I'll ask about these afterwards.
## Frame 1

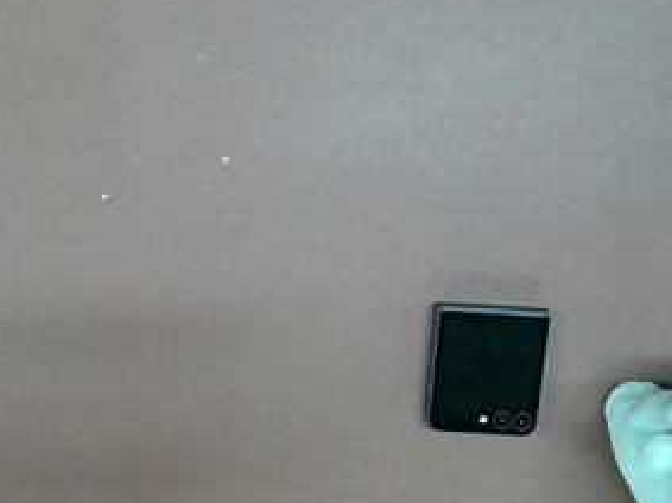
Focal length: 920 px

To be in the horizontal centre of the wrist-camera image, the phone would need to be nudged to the left.
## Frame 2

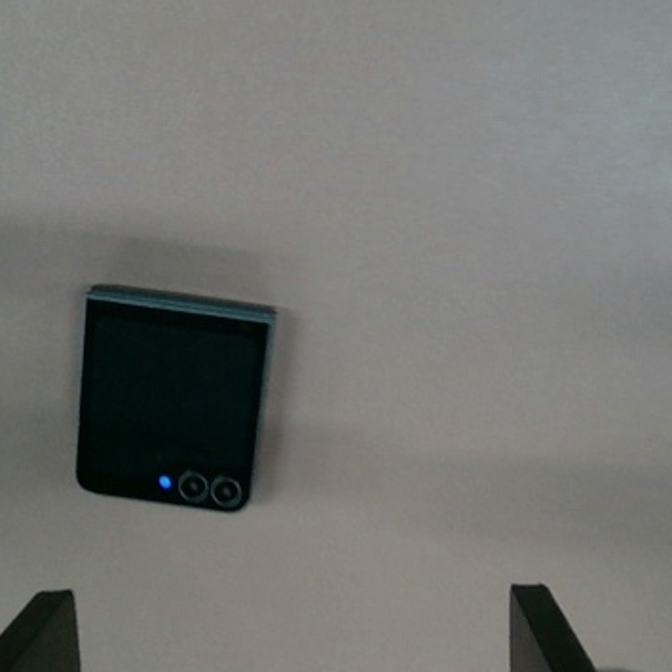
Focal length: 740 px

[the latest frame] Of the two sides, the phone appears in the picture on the left.
